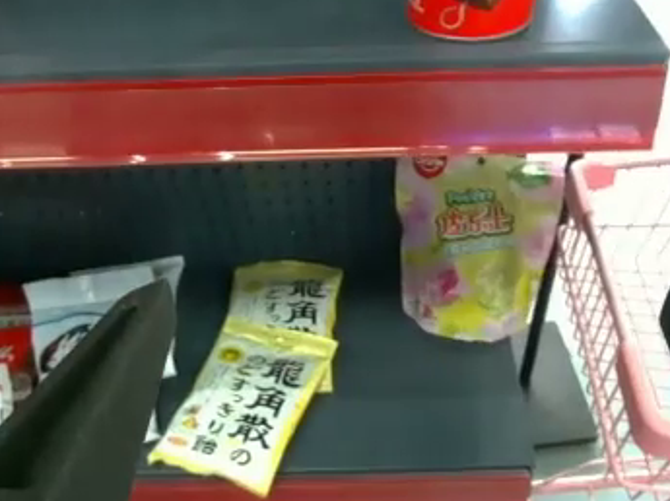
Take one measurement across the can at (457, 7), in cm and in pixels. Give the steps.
Physical size ≈ 6.1 cm
Endpoints: (408, 7), (533, 7)
Size in pixels = 533 - 408 = 125 px
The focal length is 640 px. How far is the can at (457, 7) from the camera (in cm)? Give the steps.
Depth = focal length × physical size / size in pixels = 640 × 6.1 / 125 = 31.2 cm
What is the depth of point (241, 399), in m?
0.655
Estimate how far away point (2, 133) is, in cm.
32.4
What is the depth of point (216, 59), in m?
0.310
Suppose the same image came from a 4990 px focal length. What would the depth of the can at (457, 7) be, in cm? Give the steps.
Depth = focal length × physical size / size in pixels = 4990 × 6.1 / 125 = 243.5 cm
